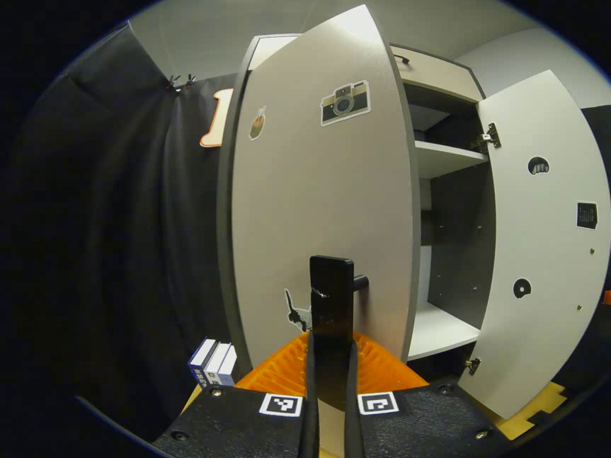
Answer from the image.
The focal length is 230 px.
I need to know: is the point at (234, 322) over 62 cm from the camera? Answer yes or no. No.
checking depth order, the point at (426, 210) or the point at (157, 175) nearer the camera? The point at (426, 210).
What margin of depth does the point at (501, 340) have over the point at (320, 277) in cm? 15.0 cm.
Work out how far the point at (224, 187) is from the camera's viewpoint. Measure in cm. 29.6 cm.
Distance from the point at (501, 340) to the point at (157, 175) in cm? 114.5 cm.
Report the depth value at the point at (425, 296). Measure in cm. 59.0 cm.
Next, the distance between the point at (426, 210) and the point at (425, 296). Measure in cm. 29.8 cm.
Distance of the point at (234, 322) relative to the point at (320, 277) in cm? 26.1 cm.
